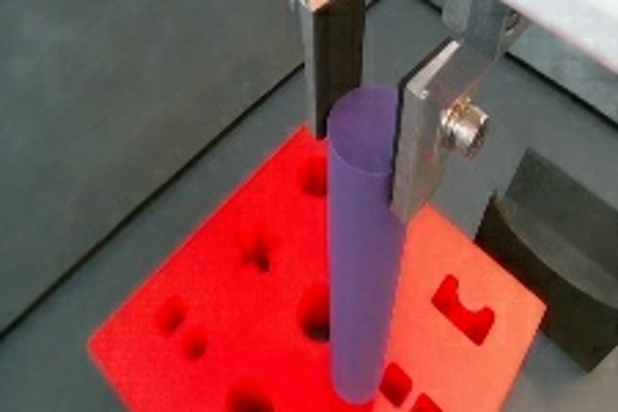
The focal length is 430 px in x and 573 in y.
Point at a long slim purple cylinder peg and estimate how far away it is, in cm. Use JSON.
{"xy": [366, 240], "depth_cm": 17.2}
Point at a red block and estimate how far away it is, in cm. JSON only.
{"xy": [221, 358], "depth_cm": 28.1}
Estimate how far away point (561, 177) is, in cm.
38.8
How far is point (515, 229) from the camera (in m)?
0.326
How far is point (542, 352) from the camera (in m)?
0.348
